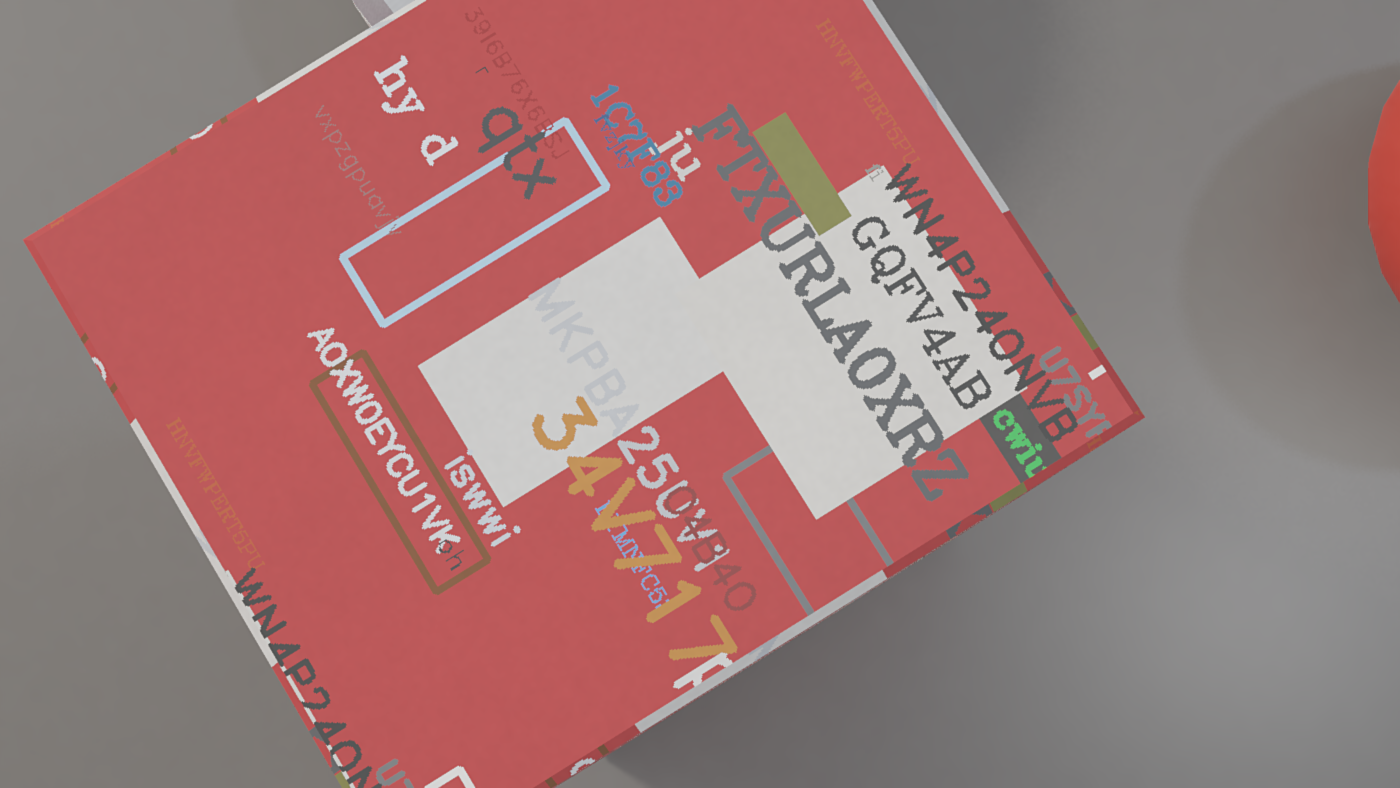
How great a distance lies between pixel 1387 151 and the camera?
0.32 m

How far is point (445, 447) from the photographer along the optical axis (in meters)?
0.17

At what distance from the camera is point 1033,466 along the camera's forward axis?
0.550 ft

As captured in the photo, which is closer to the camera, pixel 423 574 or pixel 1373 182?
pixel 423 574

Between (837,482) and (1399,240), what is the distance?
7.20 inches

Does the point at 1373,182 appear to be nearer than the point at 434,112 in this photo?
No

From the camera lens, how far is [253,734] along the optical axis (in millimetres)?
355

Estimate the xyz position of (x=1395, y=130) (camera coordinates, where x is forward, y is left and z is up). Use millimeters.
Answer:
(321, -108, 41)

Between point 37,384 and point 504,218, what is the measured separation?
217 millimetres

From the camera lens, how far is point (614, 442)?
16.9cm

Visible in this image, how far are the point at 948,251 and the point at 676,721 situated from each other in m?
0.20

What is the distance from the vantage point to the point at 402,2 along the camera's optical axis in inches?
13.14

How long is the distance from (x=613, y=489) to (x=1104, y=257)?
20.8cm

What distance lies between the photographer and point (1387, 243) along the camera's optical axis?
12.80 inches

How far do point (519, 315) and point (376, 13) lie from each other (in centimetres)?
17.8

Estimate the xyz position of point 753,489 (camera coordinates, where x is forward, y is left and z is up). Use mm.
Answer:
(169, -4, -8)

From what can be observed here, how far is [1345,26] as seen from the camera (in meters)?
0.36

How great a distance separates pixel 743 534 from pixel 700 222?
0.085 ft

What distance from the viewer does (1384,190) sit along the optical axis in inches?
12.69

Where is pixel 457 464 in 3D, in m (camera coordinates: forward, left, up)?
(0.170, 0.020, -0.006)
